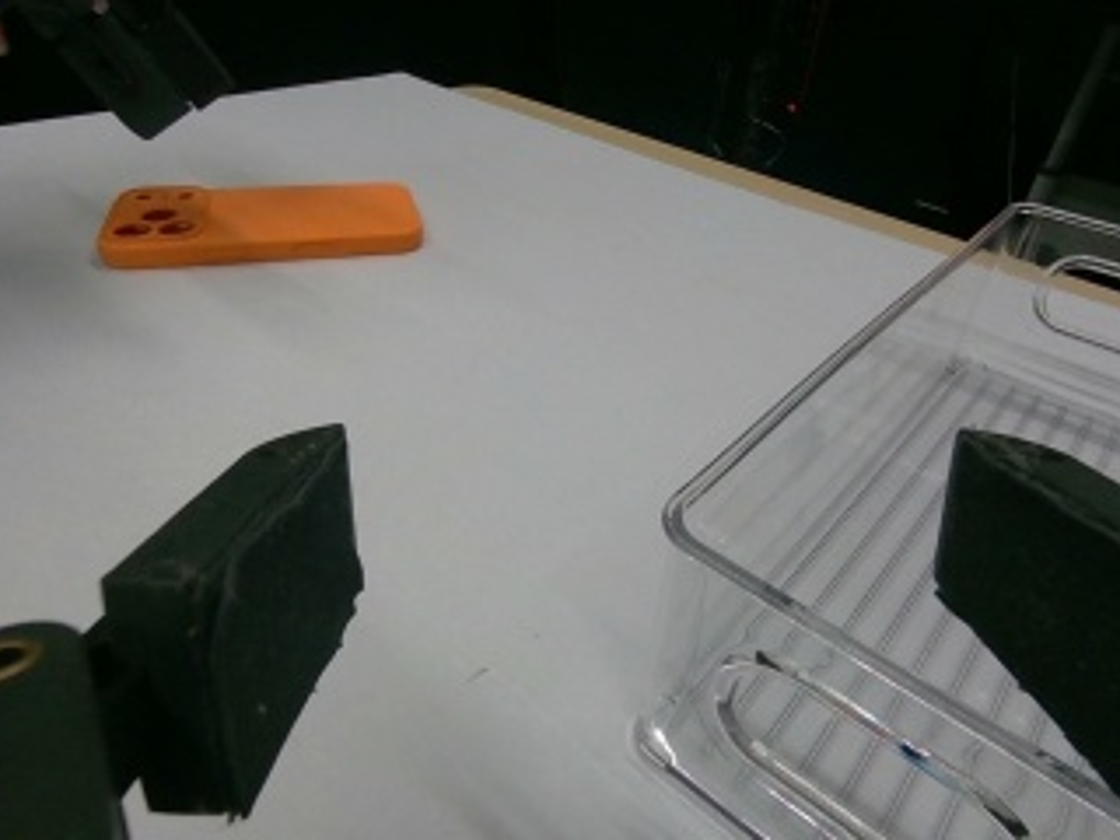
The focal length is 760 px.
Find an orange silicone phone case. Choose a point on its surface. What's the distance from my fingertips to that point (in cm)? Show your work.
Where the fingertips would meet: at (639, 462), depth ~ 11.2 cm
Orange silicone phone case: at (176, 225), depth ~ 37.0 cm
Forward = object depth - fingertip depth = 37.0 - 11.2 = 25.8 cm
Right of the fingertips ~ -20.5 cm
Down from the fingertips ~ -10.1 cm
Straight-line distance = sqrt(forward**2 + right**2 + down**2) = sqrt(25.8**2 + (-20.5)**2 + (-10.1)**2) = 34.5 cm
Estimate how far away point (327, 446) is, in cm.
8.4
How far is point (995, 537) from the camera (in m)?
0.09
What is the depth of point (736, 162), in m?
2.09
